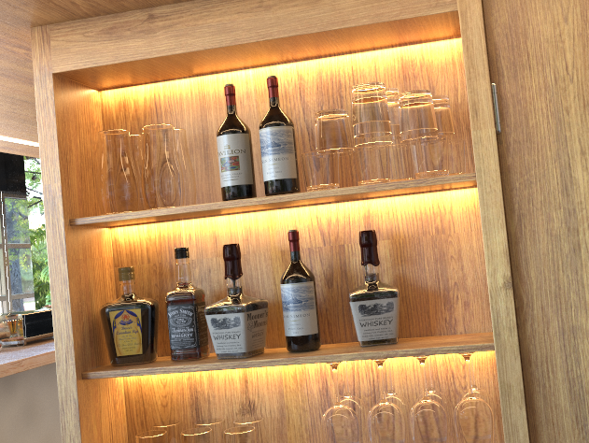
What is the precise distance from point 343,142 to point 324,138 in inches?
1.9

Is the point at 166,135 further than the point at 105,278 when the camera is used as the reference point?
No

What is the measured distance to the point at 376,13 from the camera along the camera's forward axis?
6.15 ft

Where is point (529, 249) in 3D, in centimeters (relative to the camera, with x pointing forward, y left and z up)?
(181, -52, -6)

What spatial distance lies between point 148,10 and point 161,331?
0.84 meters

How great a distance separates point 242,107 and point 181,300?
53 centimetres

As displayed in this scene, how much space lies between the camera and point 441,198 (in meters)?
2.07

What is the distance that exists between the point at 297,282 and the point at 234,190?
272 millimetres

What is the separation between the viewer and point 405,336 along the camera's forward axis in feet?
6.85

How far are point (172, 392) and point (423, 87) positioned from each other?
1.04m

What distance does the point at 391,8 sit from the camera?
1.87 m

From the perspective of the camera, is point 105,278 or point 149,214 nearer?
point 149,214

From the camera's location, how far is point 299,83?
7.11 ft

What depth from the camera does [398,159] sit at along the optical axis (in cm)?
200

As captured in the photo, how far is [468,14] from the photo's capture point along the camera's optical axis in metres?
1.82

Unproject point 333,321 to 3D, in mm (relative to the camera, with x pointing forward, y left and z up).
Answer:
(2134, -102, -255)

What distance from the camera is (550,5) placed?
5.91 feet

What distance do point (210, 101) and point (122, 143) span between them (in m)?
0.28

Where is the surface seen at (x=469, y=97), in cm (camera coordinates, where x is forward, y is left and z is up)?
(182, -39, 28)

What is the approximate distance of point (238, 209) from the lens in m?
2.09
